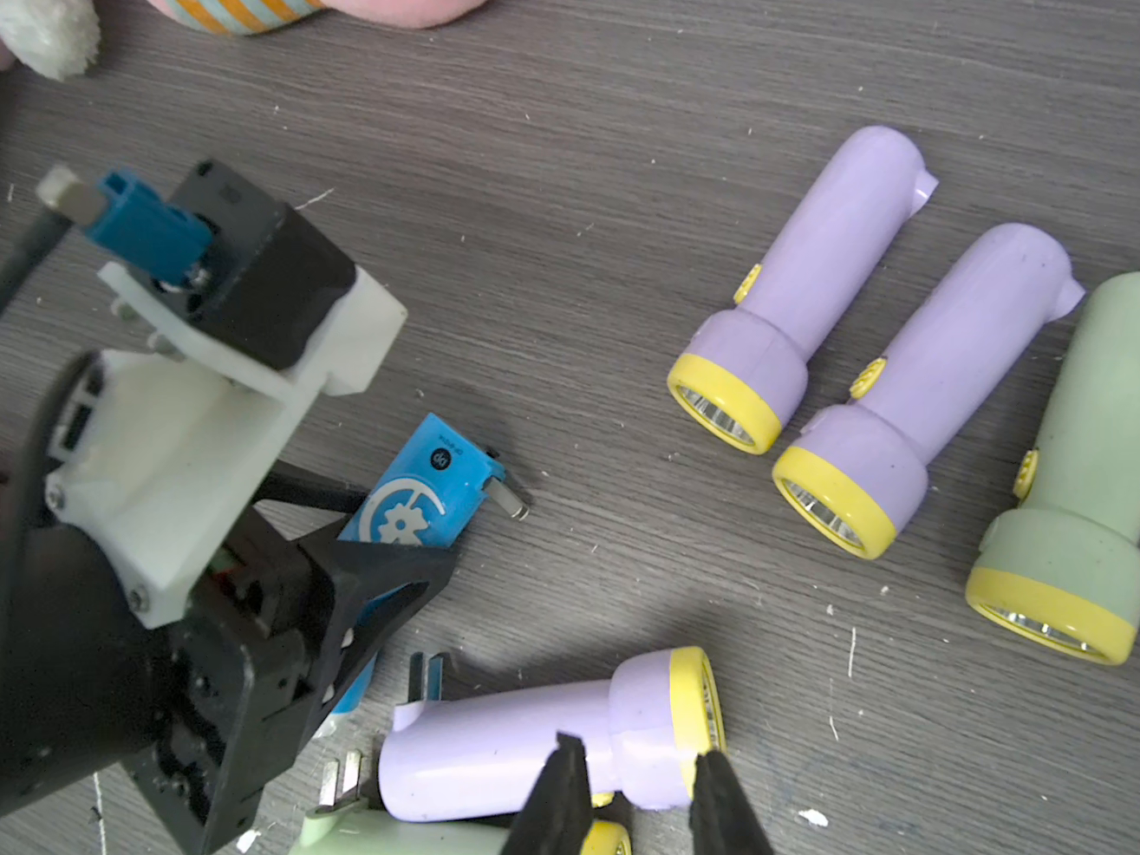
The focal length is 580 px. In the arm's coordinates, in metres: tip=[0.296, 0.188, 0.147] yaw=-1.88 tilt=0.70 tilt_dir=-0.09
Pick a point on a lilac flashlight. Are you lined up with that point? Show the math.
Lilac flashlight: pixel (850, 474)
Spot straight below the gripper: (704, 681)
Offset right in the image ≈ 0.049 m
Offset up in the image ≈ 0.061 m
Image right, in the arm's axes = (cos(yaw), sin(yaw)) = (cos(-1.88), sin(-1.88)) = (-0.304, -0.953)
Image up, in the arm's axes = (-sin(yaw), cos(yaw)) = (0.953, -0.304)
Move = offset right × image right + offset up × image up = 0.049 × (-0.304, -0.953) + 0.061 × (0.953, -0.304) = (0.043, -0.065) m
New position = tip + move = (0.296, 0.188) + (0.043, -0.065) = (0.339, 0.123) m
Distance to move = √(0.043² + (-0.065)²) = 0.078 m
Lined up (within 0.02 m)? 0.078 ≥ 0.02, so no
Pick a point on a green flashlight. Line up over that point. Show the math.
Green flashlight: pixel (1058, 579)
Spot straight below the gripper: (704, 681)
Offset right in the image ≈ 0.106 m
Offset up in the image ≈ 0.031 m
Image right, in the arm's axes = (cos(yaw), sin(yaw)) = (cos(-1.88), sin(-1.88)) = (-0.304, -0.953)
Image up, in the arm's axes = (-sin(yaw), cos(yaw)) = (0.953, -0.304)
Move = offset right × image right + offset up × image up = 0.106 × (-0.304, -0.953) + 0.031 × (0.953, -0.304) = (-0.003, -0.110) m
New position = tip + move = (0.296, 0.188) + (-0.003, -0.110) = (0.293, 0.078) m
Distance to move = √((-0.003)² + (-0.110)²) = 0.110 m
Already lined up (within 0.02 m)? 0.110 ≥ 0.02, so no
